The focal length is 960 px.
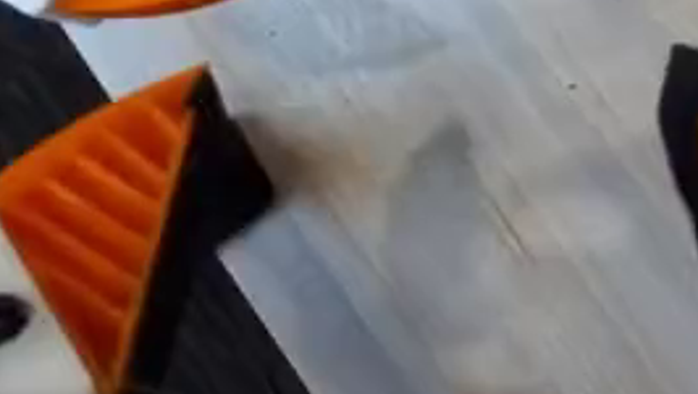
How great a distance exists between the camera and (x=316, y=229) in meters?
0.42

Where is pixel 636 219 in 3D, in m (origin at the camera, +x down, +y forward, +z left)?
(0.009, 0.382, -0.115)

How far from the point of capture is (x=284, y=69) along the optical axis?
42.0cm

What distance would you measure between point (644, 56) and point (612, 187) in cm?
5.5

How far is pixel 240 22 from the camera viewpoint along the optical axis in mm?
425

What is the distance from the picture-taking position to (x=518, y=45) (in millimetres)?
391

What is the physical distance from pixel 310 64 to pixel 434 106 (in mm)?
58

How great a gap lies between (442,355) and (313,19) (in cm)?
15.3

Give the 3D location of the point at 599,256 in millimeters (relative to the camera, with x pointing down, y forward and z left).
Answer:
(24, 387, -101)

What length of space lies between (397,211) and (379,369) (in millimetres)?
66

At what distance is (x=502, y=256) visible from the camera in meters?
0.40

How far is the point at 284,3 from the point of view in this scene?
0.42 m

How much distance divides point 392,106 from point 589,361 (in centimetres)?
13.1

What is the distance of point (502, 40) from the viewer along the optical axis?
1.287 feet

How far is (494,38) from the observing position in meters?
0.39

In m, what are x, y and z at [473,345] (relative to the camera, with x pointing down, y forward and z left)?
(0.061, 0.404, -0.052)

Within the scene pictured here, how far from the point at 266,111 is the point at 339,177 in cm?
4.4

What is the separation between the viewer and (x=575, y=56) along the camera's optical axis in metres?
0.38
